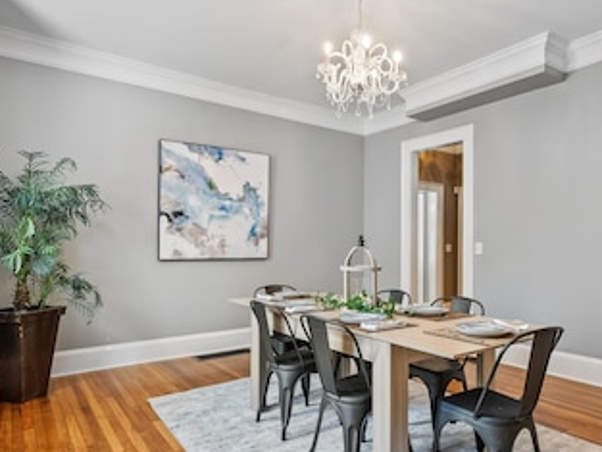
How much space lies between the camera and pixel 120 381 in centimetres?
390

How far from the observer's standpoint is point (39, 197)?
3556 mm

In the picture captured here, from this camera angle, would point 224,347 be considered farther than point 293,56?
Yes

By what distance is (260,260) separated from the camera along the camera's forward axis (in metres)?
5.22

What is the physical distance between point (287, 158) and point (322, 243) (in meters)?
1.12

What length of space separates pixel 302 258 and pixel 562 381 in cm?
304

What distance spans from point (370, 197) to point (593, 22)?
3124 mm

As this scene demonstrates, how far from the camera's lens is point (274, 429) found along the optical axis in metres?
2.86

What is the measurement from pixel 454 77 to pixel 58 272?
3.89m

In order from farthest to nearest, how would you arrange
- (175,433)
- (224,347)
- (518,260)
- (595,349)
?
1. (224,347)
2. (518,260)
3. (595,349)
4. (175,433)

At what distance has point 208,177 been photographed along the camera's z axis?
4.86 meters

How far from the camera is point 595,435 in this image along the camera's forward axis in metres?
2.57

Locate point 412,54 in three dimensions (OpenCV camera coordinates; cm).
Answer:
(101, -150, 401)

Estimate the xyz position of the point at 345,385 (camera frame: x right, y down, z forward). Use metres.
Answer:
(0.24, 0.84, 2.33)

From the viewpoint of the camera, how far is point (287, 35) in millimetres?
3720

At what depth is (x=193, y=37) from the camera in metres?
3.87

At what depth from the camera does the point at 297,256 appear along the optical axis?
5479mm

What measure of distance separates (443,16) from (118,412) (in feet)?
12.0

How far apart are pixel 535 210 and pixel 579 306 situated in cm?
93

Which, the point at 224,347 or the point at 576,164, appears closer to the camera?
the point at 576,164

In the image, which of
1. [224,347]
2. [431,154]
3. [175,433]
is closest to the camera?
[175,433]

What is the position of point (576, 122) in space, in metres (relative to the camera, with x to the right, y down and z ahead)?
(2.37, -0.88, 3.72)
